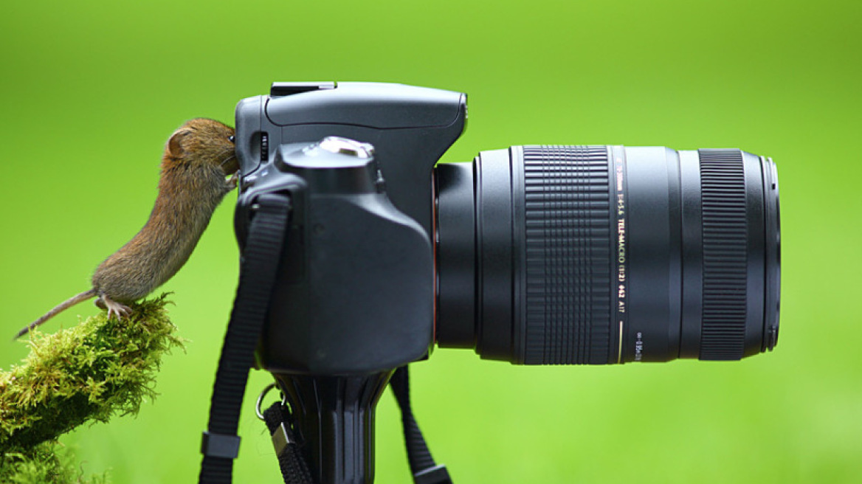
**I'm curious how long the brown mouse at (167, 218) is. (Unit: millimeters)**
109

**How long is the ribbed rubber grip on lens at (566, 255) in actual size in millimeters?**
76

**open gripper how much for the telephoto zoom lens at (608, 254) in millimeters?**
75

**What's your best estimate of how long the telephoto zoom lens at (608, 254) is in millimeters?**
119

**What's the grasp width for the ribbed rubber grip on lens at (566, 255) in millimeters?**
29

**What's the minimum gripper opening that fits around the dslr camera at (488, 251) in millimeters?**
137

